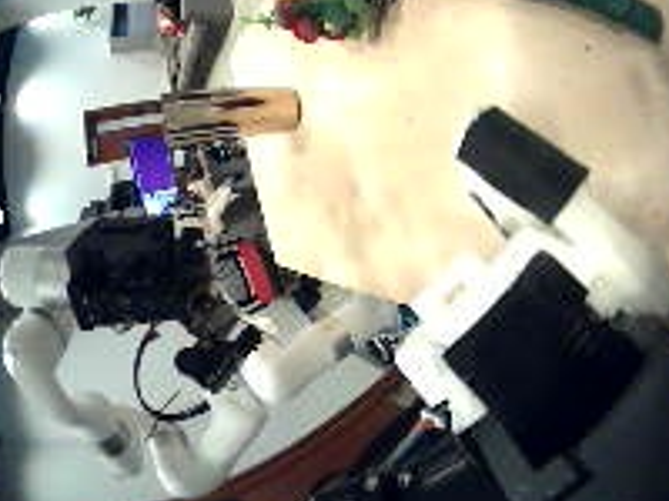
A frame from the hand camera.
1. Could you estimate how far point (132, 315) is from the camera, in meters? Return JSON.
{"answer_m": 0.203}
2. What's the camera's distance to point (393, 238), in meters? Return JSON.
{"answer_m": 0.431}
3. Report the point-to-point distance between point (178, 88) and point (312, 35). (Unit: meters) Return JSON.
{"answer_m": 3.708}
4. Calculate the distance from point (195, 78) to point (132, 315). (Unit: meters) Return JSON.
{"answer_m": 3.834}
